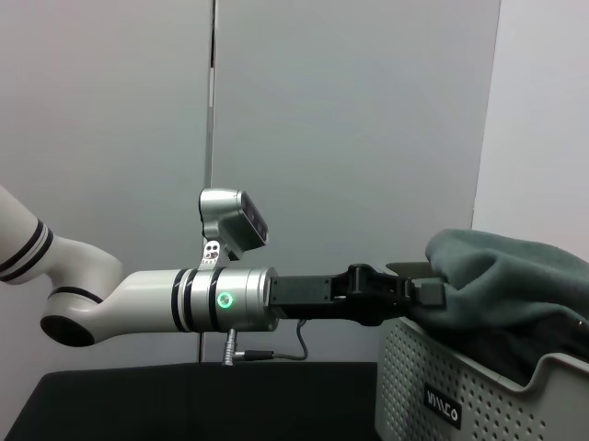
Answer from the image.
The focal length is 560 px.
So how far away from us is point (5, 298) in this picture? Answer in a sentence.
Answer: The scene depth at point (5, 298) is 70.6 cm.
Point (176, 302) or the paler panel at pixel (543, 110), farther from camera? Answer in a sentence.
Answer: Of the pair point (176, 302) and the paler panel at pixel (543, 110), the one farther out is the paler panel at pixel (543, 110).
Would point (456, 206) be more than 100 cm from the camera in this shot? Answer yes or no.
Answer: No.
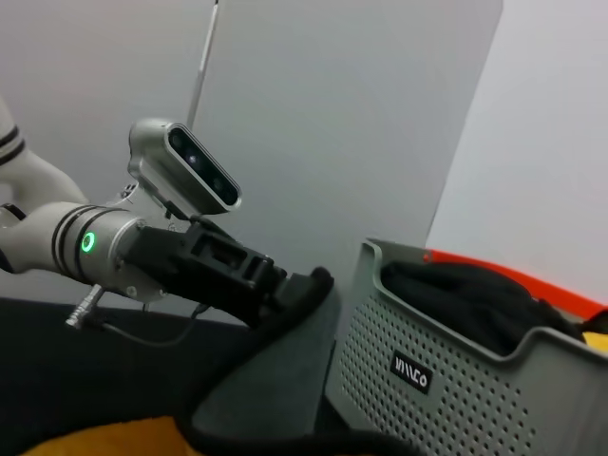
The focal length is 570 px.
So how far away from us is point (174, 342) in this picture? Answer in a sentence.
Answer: The scene depth at point (174, 342) is 69.3 cm.
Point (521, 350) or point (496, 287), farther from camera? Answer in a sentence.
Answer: Of the pair point (521, 350) and point (496, 287), the one farther out is point (496, 287).
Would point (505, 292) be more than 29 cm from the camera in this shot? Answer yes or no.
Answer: Yes.
